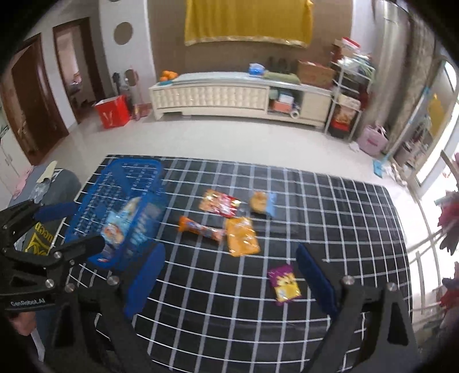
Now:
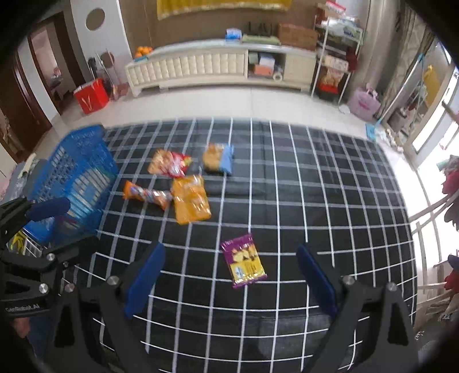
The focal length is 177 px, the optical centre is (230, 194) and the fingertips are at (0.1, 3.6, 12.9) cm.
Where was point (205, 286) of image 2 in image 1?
[254, 305]
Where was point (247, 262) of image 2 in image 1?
[287, 286]
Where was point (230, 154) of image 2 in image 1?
[272, 201]
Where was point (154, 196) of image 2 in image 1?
[212, 232]
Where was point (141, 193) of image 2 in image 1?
[199, 228]
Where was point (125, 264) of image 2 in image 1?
[181, 288]
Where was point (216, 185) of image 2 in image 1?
[261, 225]
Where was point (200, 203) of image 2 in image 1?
[250, 240]
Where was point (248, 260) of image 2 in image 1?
[288, 284]
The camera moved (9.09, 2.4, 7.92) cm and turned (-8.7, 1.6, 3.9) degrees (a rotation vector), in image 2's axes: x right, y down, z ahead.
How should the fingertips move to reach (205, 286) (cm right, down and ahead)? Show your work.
Same point in image 1: (254, 305)
Lens distortion: too large to triangulate
Depth by eye ≈ 24.1 cm
Right of the camera ≈ -3.7 cm
Down from the camera ≈ 14.0 cm
From the fingertips = (right, down, depth) - fingertips = (-3.7, 14.0, 24.1) - (0.1, 3.6, 12.9) = (-3.8, 10.4, 11.2) cm
Between the fingers? no
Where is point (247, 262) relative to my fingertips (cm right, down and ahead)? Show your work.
Same point in image 1: (287, 286)
Lens distortion: too large to triangulate
Depth by eye ≈ 25.3 cm
Right of the camera ≈ 2.6 cm
Down from the camera ≈ 10.3 cm
From the fingertips = (right, down, depth) - fingertips = (2.6, 10.3, 25.3) - (0.1, 3.6, 12.9) = (2.5, 6.7, 12.4) cm
Between the fingers? no
